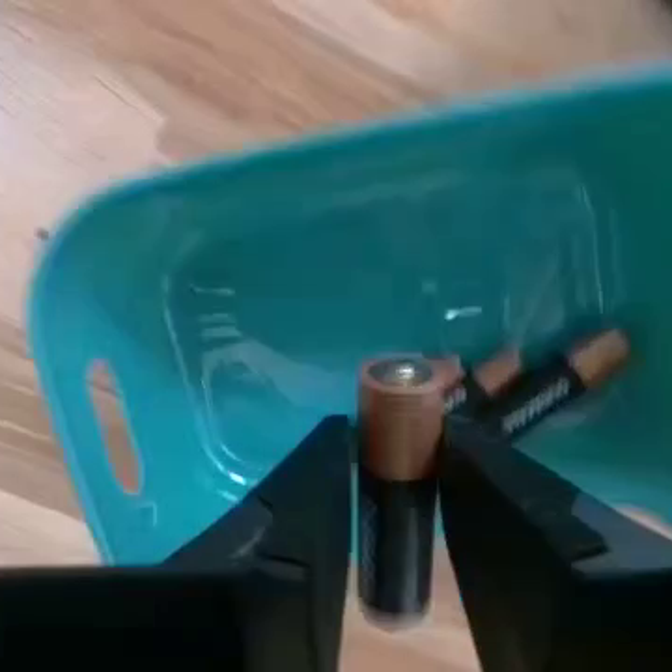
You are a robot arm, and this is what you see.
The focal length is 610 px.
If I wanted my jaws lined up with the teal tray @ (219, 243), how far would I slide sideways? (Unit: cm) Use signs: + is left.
+4.7
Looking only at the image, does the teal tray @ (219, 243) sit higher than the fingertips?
yes
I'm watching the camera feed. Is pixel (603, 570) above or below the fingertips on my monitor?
below
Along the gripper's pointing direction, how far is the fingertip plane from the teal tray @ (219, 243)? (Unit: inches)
2.9
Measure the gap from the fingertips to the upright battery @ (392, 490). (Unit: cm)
1.6
